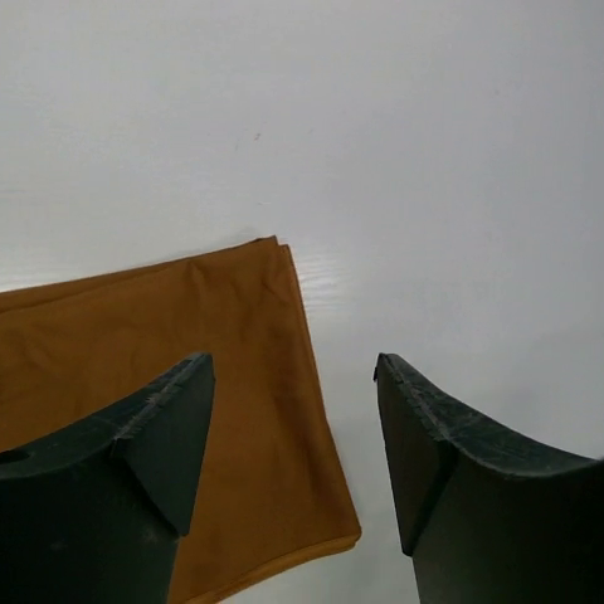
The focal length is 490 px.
jaw tip to the cloth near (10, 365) distance - 246 millimetres.
